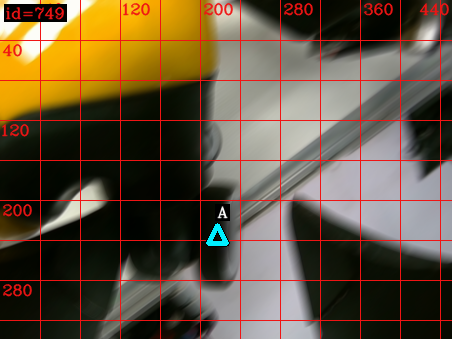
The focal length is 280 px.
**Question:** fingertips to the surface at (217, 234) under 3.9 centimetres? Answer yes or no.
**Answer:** yes

